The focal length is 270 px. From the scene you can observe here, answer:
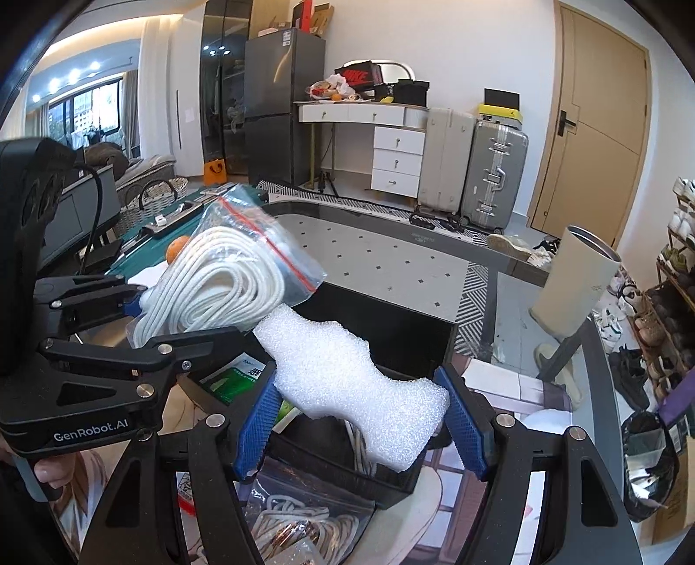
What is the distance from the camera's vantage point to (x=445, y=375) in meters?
0.10

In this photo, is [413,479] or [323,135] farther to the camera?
[323,135]

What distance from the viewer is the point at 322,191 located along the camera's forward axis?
6.596 feet

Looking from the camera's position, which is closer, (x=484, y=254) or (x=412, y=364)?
(x=412, y=364)

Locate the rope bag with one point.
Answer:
(226, 283)

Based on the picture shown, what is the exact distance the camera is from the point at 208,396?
127mm

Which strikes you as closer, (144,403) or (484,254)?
(144,403)

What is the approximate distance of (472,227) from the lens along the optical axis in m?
1.60

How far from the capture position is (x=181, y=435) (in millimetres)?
65

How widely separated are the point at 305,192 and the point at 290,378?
2.12 m

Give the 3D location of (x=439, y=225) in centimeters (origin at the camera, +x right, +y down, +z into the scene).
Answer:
(50.1, -47.9, 159.8)

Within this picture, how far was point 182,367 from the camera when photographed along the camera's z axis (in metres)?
0.10

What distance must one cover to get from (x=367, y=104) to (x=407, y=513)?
6.320ft

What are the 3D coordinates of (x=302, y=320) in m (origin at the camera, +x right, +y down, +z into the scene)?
(-0.027, 0.009, 0.125)

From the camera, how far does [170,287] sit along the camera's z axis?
0.341 ft

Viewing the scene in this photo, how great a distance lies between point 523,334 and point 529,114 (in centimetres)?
205.1

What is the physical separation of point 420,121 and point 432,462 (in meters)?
1.81

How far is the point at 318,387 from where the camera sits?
0.332ft
